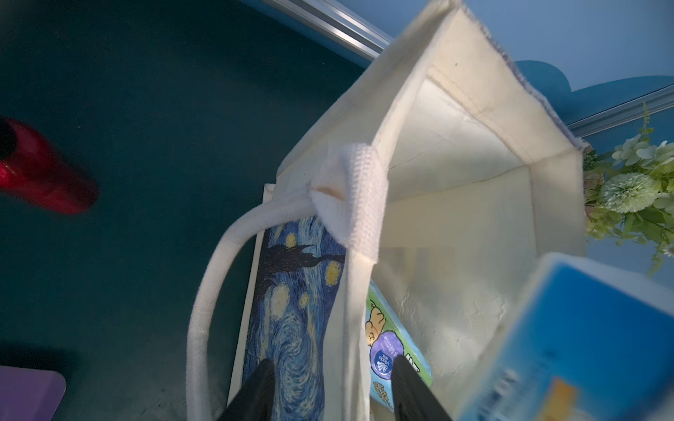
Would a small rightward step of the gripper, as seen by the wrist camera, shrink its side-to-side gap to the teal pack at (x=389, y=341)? Yes
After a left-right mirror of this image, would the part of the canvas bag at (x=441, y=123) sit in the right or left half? Left
